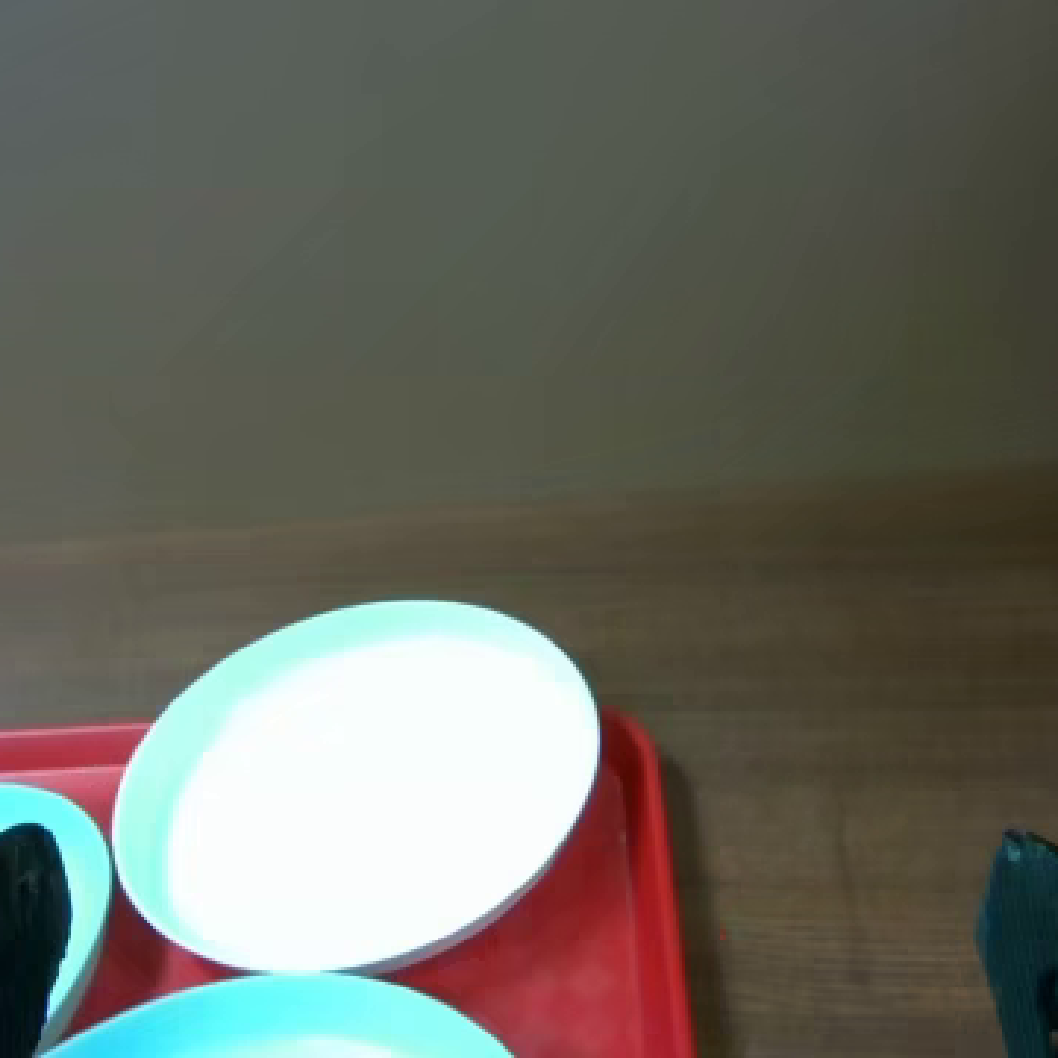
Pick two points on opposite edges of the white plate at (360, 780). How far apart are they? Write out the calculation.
Physical size ≈ 18.1 cm
Edge pixels: (121, 787), (589, 787)
Apparent size = 589 − 121 = 468 px
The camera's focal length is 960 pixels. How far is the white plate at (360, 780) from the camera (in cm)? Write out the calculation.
Distance = focal length × physical size ÷ apparent size = 960 × 18.1 ÷ 468 = 37.1 cm
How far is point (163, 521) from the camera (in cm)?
66.5
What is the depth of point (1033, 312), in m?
0.542
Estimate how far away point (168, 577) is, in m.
0.599
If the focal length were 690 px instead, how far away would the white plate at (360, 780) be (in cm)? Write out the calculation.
Distance = focal length × physical size ÷ apparent size = 690 × 18.1 ÷ 468 = 26.7 cm
